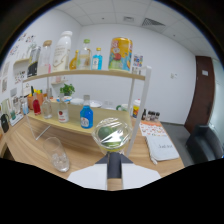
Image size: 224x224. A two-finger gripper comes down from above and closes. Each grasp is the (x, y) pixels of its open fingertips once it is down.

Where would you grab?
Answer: [[43, 155], [66, 146]]

